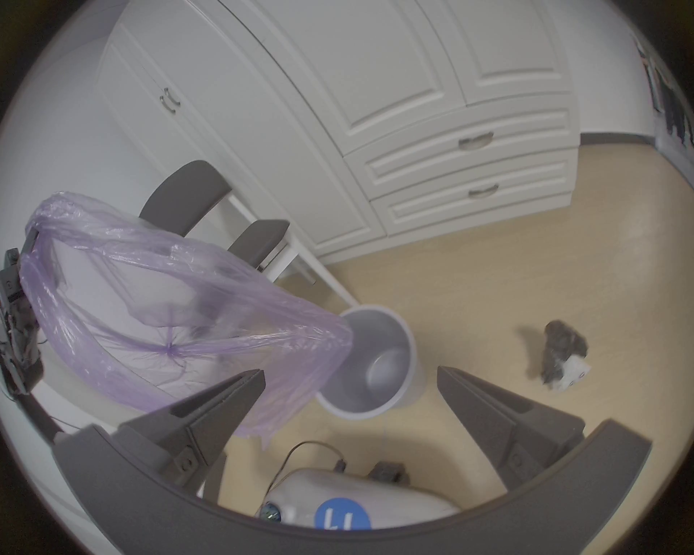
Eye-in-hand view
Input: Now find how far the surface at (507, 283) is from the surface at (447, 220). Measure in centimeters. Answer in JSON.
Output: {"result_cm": 32.2}
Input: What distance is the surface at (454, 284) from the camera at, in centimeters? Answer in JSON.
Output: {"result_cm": 56.8}
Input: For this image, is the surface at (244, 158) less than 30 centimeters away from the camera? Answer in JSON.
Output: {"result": false}
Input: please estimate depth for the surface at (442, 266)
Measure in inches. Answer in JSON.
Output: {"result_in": 24.9}
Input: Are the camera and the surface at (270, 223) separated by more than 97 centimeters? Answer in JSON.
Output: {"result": false}
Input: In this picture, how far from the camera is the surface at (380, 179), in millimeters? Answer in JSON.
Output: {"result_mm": 575}
